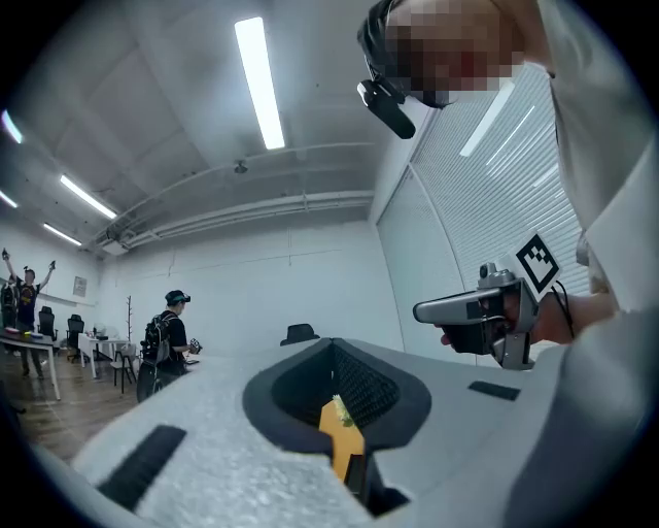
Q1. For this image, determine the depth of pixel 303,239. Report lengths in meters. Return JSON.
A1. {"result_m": 2.51}

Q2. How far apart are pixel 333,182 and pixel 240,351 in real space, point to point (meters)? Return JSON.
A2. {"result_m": 3.13}

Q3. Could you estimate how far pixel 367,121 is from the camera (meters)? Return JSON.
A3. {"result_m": 1.83}

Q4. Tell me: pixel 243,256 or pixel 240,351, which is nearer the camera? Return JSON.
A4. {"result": "pixel 240,351"}

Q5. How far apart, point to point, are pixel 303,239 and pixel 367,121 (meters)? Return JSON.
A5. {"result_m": 2.14}

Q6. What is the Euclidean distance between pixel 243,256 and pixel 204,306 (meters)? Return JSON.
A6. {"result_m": 1.08}

